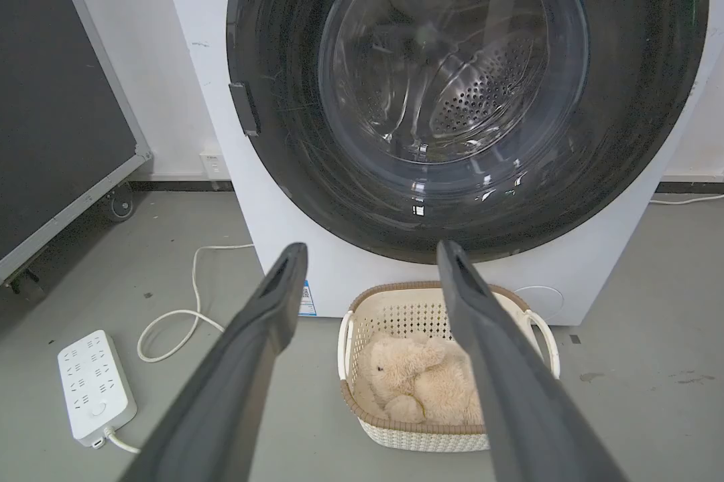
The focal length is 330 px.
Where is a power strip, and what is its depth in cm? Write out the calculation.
Location: (98, 399)
Edges: (65, 400), (125, 379)
Size in the image = √((125 − 65)² + (400 − 379)²) = 64 px
Actual size ≈ 11.0 cm
Depth = focal length × actual size ÷ size in the image = 330 × 11.0 ÷ 64 = 56.7 cm
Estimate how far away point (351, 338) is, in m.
0.523
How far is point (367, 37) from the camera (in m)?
0.389
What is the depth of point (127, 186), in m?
1.093
